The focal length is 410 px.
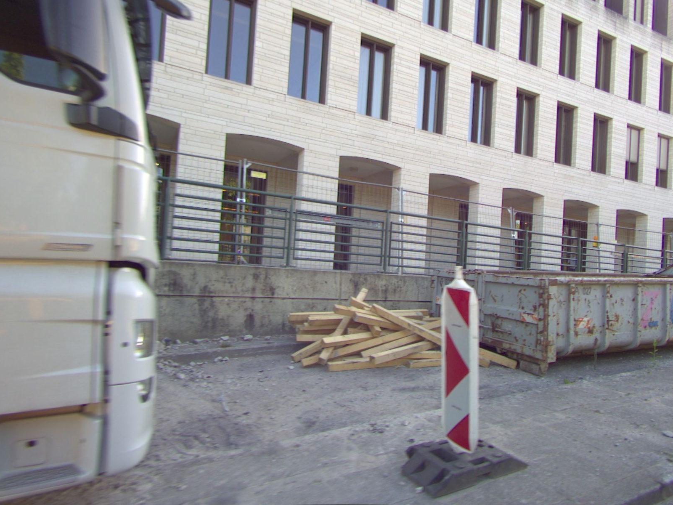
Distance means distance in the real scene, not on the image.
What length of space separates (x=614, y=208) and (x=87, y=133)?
24.4 m

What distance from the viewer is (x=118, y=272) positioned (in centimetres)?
220

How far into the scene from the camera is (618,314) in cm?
608

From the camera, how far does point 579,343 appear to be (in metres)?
5.79

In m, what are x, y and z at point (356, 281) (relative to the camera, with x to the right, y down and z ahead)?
(0.38, 0.52, 7.65)

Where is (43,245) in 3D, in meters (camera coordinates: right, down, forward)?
(-1.38, -0.03, 1.99)

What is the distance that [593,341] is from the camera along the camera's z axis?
5.90 m

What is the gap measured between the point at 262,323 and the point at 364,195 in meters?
11.0

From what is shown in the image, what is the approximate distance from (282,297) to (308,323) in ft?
2.75

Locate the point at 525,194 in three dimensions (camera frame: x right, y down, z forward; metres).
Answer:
(8.45, -2.47, 18.30)

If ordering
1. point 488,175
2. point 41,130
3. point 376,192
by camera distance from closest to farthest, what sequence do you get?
1. point 41,130
2. point 488,175
3. point 376,192

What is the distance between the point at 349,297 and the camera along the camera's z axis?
20.9ft

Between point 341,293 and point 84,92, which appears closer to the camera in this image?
point 84,92

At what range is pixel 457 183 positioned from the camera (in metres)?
17.2

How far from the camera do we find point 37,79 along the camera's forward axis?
1935 mm

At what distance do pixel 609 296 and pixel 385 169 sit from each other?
10.4 m

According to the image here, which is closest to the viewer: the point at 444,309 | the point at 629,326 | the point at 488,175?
the point at 444,309

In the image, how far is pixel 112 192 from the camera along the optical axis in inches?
83.7

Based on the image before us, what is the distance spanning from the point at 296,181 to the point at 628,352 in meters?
9.49

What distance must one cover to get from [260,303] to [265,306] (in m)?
0.11

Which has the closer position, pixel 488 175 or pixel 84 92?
pixel 84 92

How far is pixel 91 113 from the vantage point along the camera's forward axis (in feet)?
6.68

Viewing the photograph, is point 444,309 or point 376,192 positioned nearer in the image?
point 444,309
